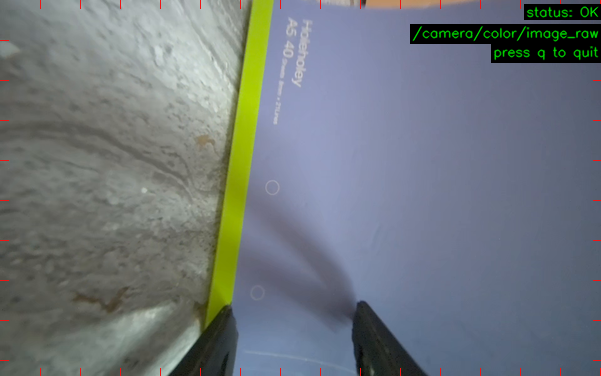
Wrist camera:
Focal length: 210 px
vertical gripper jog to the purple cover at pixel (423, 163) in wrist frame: 56 millimeters up
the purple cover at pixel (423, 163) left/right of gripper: right
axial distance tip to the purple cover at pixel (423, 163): 28 millimeters
